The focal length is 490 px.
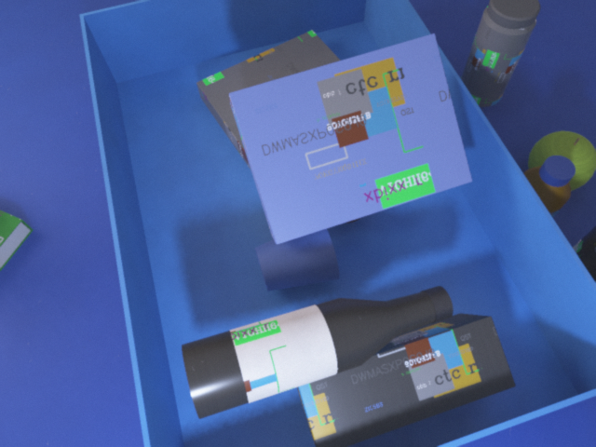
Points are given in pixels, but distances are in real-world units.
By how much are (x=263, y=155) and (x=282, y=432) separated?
27.3cm

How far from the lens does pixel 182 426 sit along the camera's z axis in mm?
491

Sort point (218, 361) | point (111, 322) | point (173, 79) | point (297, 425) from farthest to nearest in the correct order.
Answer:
point (173, 79) → point (111, 322) → point (297, 425) → point (218, 361)

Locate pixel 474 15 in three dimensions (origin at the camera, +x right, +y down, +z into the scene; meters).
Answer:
(0.278, -0.328, 0.770)

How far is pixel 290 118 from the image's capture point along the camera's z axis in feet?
1.500

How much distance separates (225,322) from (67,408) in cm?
18.2

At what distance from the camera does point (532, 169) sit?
521 mm

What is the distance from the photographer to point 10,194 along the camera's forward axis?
2.092 ft

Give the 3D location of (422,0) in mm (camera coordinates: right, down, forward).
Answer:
(202, -362, 791)

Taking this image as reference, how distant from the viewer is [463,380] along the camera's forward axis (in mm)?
434

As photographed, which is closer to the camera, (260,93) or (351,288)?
(260,93)

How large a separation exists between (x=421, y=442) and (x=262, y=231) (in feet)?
0.944

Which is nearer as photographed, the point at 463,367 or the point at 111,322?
the point at 463,367

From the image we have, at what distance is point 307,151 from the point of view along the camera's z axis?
46.2cm

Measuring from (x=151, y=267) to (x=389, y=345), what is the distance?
0.958 ft

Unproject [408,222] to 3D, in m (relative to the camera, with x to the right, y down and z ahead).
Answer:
(0.134, -0.002, 0.594)

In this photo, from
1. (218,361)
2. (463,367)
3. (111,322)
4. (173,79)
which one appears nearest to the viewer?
(218,361)

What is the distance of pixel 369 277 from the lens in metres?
0.561

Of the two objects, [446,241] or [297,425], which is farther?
[446,241]

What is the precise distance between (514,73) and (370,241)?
1.162 feet

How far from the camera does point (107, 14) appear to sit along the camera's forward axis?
0.628 m

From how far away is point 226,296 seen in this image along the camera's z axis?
0.556m

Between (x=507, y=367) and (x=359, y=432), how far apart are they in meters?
0.146
